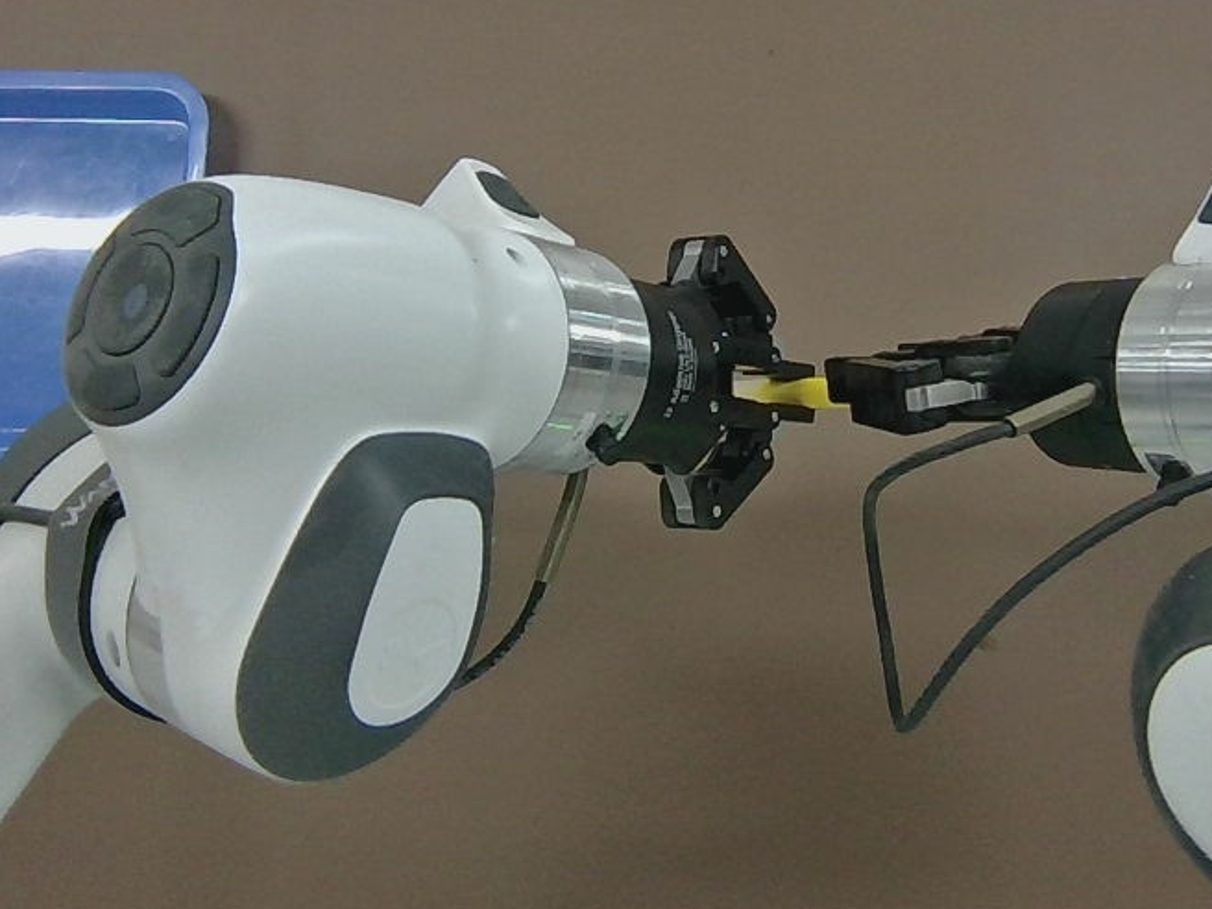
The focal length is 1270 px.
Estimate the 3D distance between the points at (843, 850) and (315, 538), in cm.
58.1
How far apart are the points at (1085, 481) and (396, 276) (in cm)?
60.2
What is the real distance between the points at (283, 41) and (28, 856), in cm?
56.4
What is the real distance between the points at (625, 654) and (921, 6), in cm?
50.0
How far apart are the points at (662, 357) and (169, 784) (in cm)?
56.3
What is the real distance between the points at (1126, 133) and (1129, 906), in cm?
51.8
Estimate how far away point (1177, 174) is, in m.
0.90
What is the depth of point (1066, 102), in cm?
89.9
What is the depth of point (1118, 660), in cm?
85.0
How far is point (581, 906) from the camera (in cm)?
82.0
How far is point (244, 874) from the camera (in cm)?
81.7
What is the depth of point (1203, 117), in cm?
90.1
